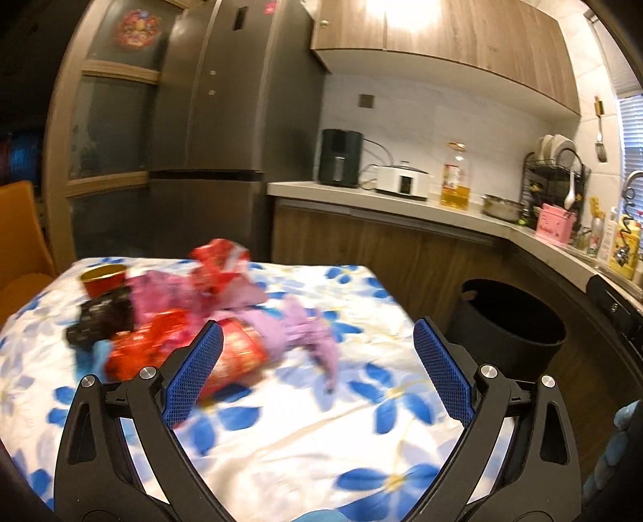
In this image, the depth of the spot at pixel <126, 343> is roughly 16.8 centimetres.
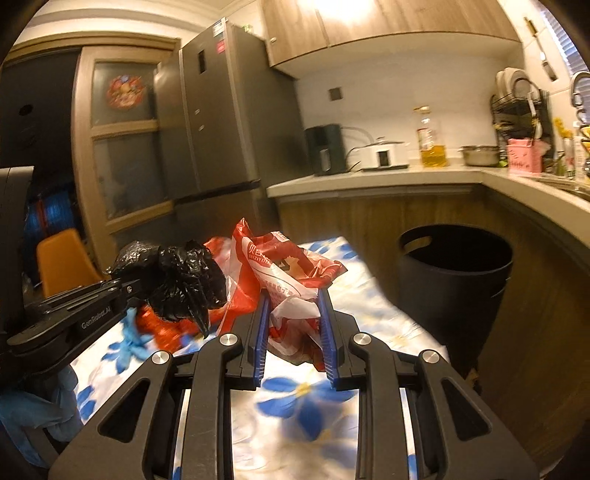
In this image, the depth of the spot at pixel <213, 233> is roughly 121.6 centimetres.
